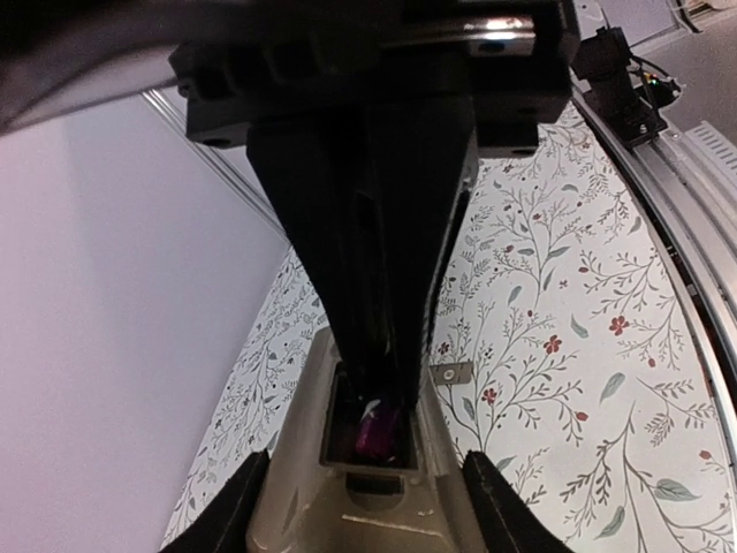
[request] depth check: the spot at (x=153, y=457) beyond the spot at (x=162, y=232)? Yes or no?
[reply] No
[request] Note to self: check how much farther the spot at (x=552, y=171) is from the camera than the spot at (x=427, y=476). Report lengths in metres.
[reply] 0.404
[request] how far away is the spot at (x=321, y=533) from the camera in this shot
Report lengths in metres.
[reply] 0.060
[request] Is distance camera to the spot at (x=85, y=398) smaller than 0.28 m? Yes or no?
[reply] No
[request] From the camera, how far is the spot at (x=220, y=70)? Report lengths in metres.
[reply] 0.083
